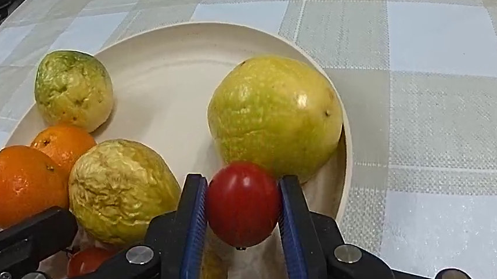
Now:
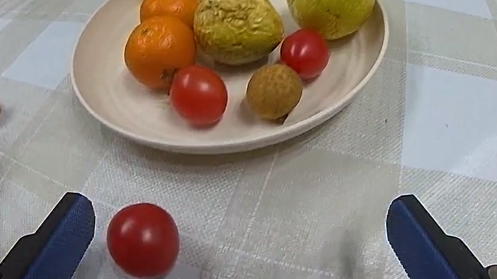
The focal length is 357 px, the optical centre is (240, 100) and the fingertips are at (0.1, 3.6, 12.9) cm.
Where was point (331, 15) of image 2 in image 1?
[265, 159]
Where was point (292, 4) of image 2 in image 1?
[217, 140]
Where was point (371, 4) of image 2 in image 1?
[330, 142]
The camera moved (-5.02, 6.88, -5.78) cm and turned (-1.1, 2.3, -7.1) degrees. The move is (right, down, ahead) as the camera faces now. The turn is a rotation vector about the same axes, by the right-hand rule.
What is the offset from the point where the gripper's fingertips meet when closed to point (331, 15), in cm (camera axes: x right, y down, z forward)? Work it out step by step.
Same point in image 1: (265, 159)
Lens distortion: small
Without the rotation = (265, 159) rotated by (1.1, -2.3, 7.1) degrees = (244, 154)
Parallax in y = 154 - 15 = 139 px
Pixels from centre = 154 - 100 = 54 px
Depth = (focal length * move down - pixels from centre * move ahead) / parallax = (357 * 6.88 - 54 * (-5.78)) / 139 = (2456.16 - (-312.12)) / 139 = 2768.28 / 139 = 19.9 cm
Right of the camera: about 5.3 cm
Down from the camera: about -5.0 cm
From the fingertips = (right, down, depth) - fingertips = (5.3, -5.0, 19.9) - (0.1, 3.6, 12.9) = (5.2, -8.6, 7.0) cm
Between the fingers? no
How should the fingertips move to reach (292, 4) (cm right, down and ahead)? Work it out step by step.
Same point in image 1: (217, 140)
Lens distortion: small
Without the rotation = (217, 140) rotated by (1.1, -2.3, 7.1) degrees = (198, 129)
Parallax in y = 129 - 4 = 125 px
Pixels from centre = 129 - 100 = 29 px
Depth = (focal length * move down - pixels from centre * move ahead) / parallax = (357 * 6.88 - 29 * (-5.78)) / 125 = (2456.16 - (-167.62)) / 125 = 2623.78 / 125 = 21.0 cm
Right of the camera: about 3.2 cm
Down from the camera: about -5.8 cm
From the fingertips = (right, down, depth) - fingertips = (3.2, -5.8, 21.0) - (0.1, 3.6, 12.9) = (3.1, -9.4, 8.1) cm
Between the fingers? no
